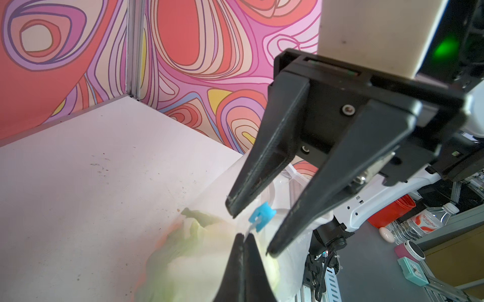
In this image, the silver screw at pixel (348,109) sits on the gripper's right.
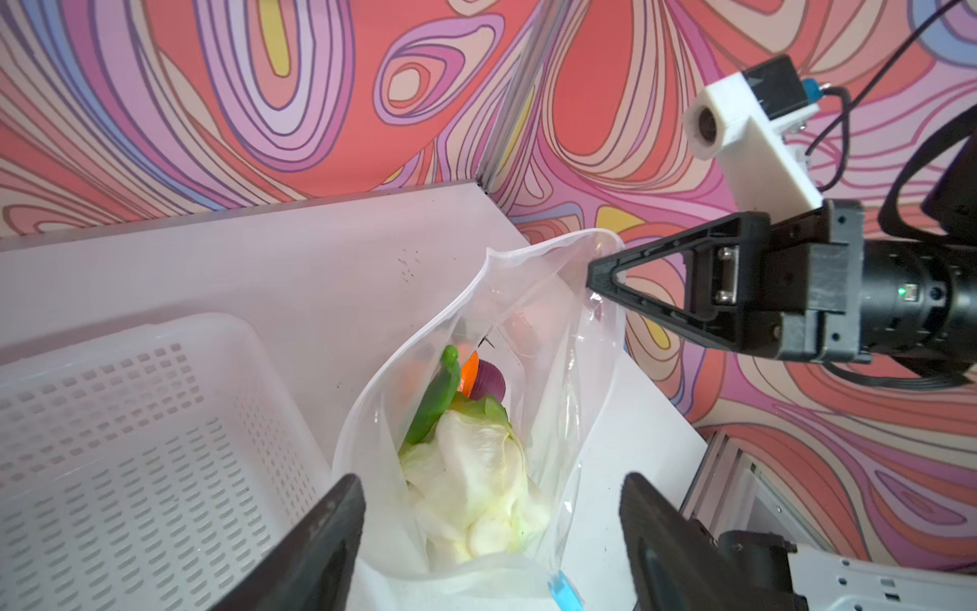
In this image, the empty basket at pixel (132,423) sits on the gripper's left.
